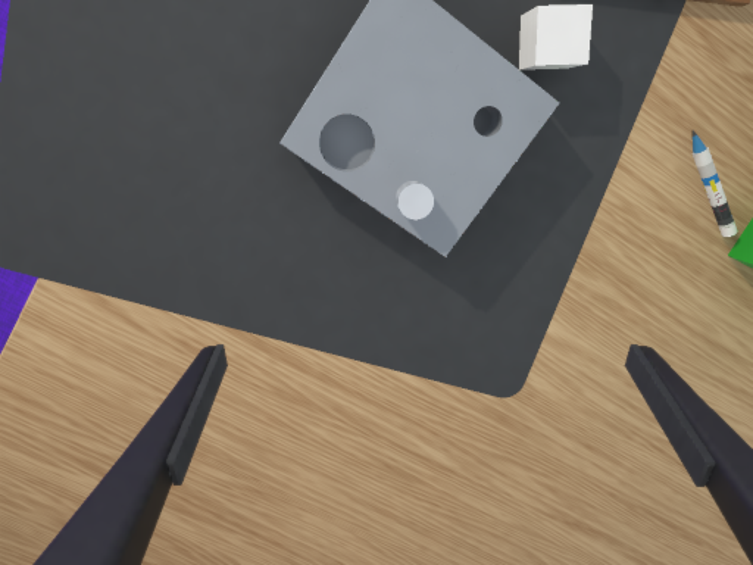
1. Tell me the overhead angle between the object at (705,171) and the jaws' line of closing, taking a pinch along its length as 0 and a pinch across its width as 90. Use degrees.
about 61°
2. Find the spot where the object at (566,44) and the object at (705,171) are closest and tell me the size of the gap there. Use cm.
about 10 cm
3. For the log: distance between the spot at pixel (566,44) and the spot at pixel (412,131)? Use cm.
about 11 cm
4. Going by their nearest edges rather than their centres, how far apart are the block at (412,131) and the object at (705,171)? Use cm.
about 11 cm
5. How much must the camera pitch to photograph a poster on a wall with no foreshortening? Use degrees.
about 73°
